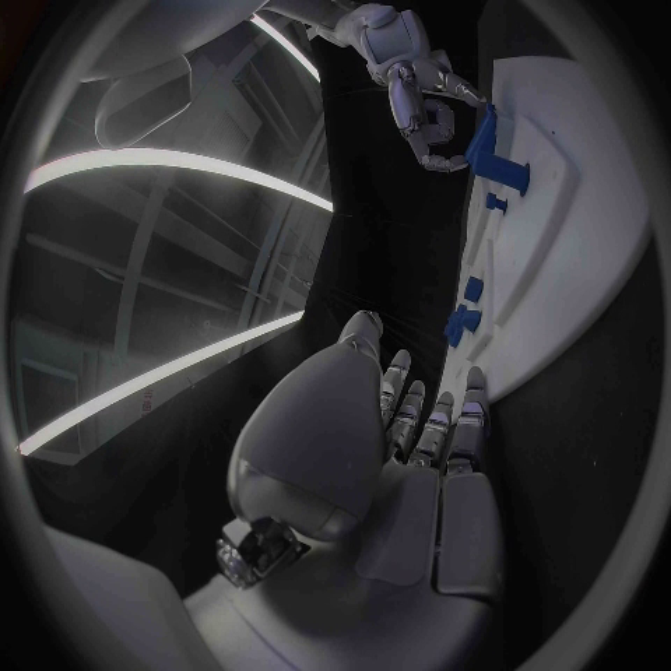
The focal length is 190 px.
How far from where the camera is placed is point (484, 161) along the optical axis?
7.3 centimetres
